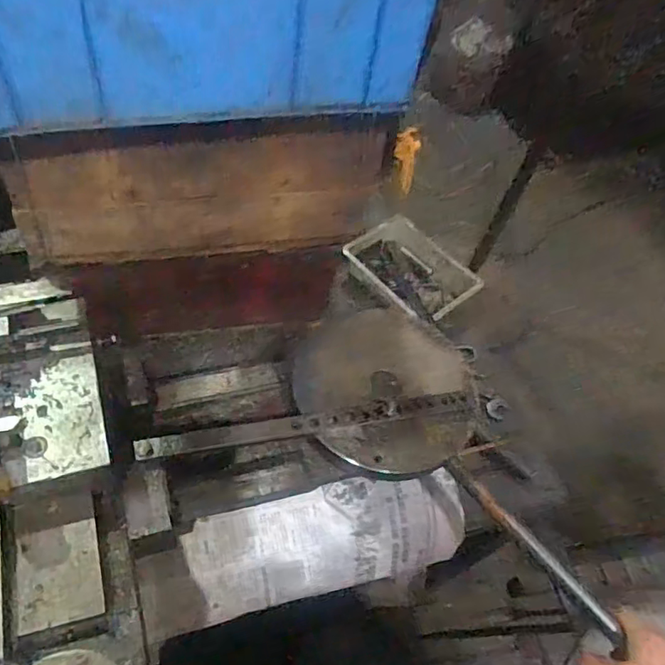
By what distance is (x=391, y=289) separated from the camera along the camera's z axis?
2.712 ft

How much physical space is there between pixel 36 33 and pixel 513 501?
0.677 m

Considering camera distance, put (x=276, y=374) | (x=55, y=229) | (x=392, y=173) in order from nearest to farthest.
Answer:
1. (x=55, y=229)
2. (x=276, y=374)
3. (x=392, y=173)

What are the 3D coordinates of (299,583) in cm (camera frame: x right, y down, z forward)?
(-3.5, 27.9, 59.7)

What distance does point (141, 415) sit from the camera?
1.785ft

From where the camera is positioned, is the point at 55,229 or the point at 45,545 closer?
the point at 45,545

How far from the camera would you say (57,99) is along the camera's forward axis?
0.444m

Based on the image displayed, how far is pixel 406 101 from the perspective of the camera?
1.754 feet

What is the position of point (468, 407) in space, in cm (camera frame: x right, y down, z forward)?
(13.9, 7.9, 59.0)

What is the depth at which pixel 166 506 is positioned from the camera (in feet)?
1.594

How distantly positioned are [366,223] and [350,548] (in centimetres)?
62.0

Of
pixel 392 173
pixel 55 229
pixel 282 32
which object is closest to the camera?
pixel 282 32

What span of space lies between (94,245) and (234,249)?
0.487ft

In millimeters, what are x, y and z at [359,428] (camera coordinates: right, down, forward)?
(26, 95, 550)

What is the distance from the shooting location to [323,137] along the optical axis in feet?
1.787

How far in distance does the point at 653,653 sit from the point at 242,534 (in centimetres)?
38.5

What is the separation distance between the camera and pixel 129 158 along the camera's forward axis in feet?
1.708

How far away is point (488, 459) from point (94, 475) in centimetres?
49.9

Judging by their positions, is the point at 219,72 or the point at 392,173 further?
the point at 392,173

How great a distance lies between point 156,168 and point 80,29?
5.44 inches

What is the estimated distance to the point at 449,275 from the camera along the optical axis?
87.4 centimetres

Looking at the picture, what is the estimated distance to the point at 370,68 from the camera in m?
0.500

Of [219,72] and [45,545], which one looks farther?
[219,72]
